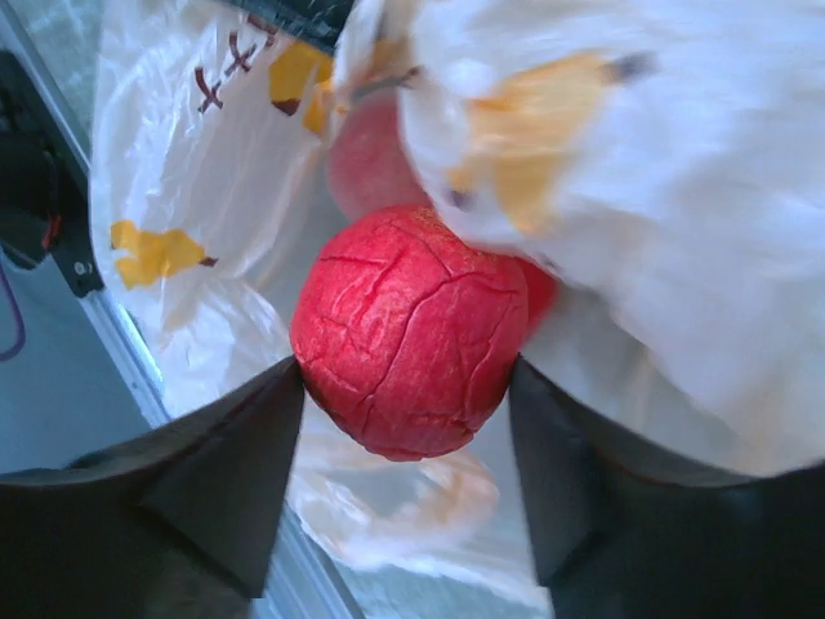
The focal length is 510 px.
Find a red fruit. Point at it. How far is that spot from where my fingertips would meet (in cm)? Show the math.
Where the fingertips would meet: at (404, 370), depth ≈ 14.9 cm
Red fruit: at (410, 329), depth ≈ 12.0 cm
Ahead = object depth − fingertip depth = 12.0 − 14.9 = -2.9 cm
Right of the fingertips ≈ 0.2 cm
Down from the fingertips ≈ -1.3 cm
Total distance = √(ahead² + right² + down²) = √((-2.9)² + 0.2² + (-1.3)²) = 3.2 cm
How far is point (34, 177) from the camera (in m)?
0.38
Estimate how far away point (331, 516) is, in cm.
20.7
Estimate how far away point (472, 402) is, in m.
0.13
